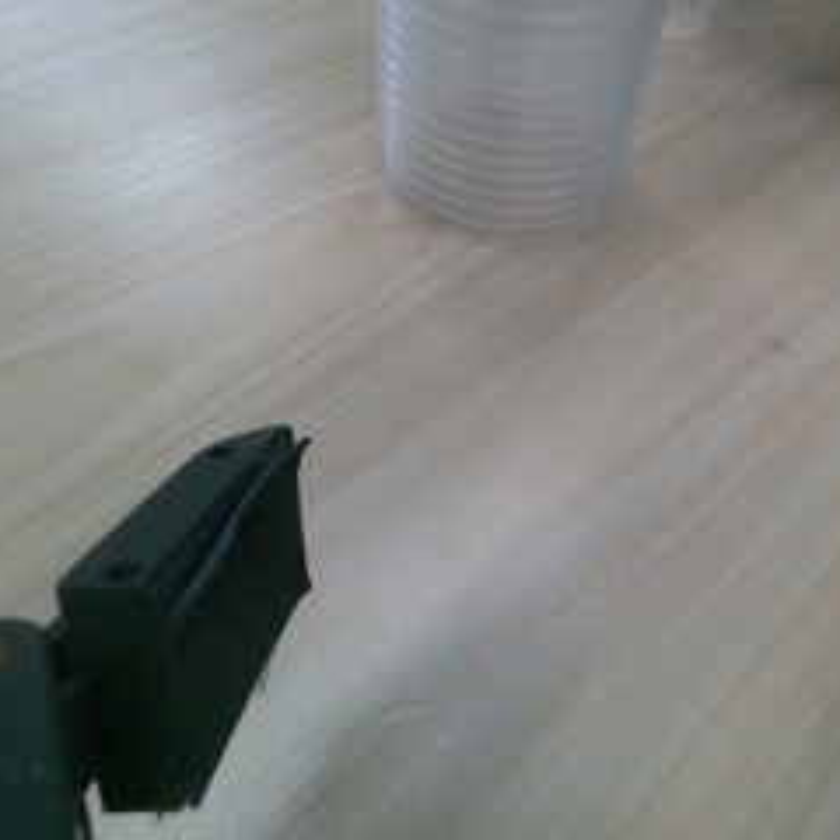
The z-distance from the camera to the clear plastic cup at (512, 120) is 7.0 inches.
